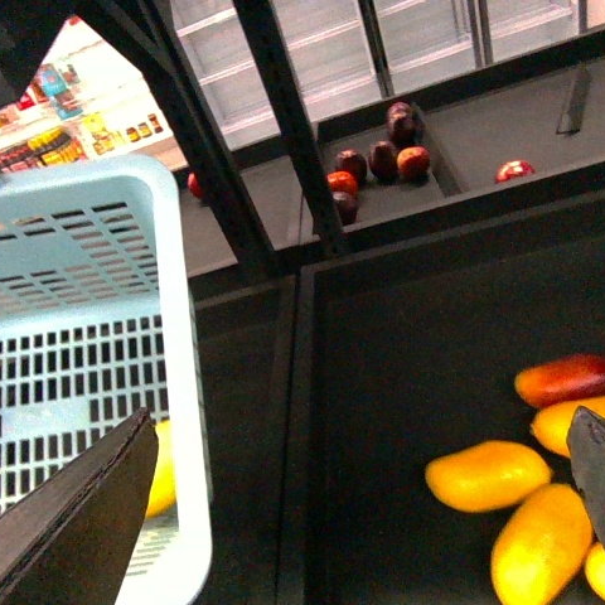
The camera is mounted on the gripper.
> Jaw opening for the mango seen at (x=492, y=474), in millimeters?
63 mm
> distance the mango seen at (x=492, y=474) and the basket seen at (x=177, y=380)
Use millimeters.
342 mm
> I'm curious how long the mango seen at (x=492, y=474) is. Use millimeters.
112 mm
